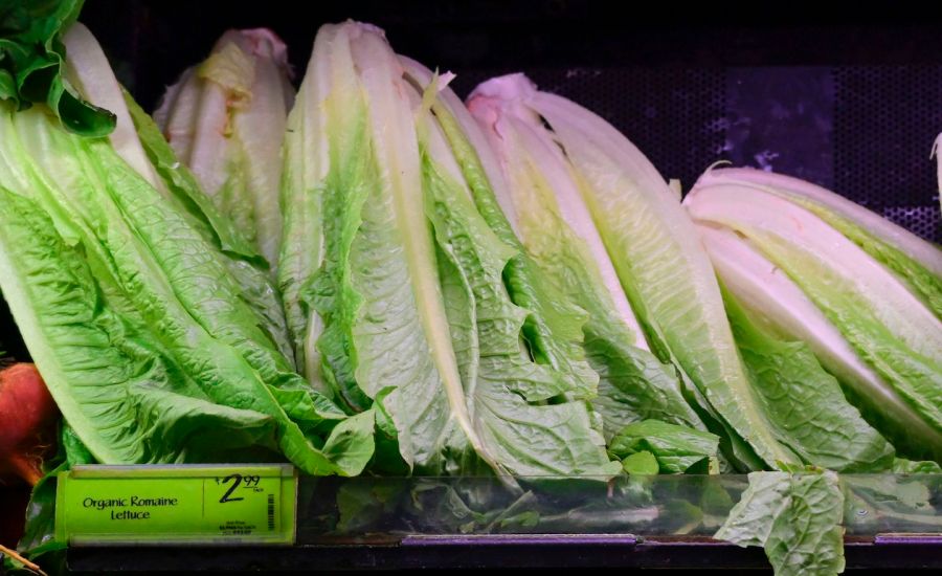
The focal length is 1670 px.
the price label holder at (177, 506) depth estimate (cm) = 96
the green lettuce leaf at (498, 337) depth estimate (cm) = 110
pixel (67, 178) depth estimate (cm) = 114
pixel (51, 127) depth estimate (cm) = 117
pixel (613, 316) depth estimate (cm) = 120
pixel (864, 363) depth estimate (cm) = 121
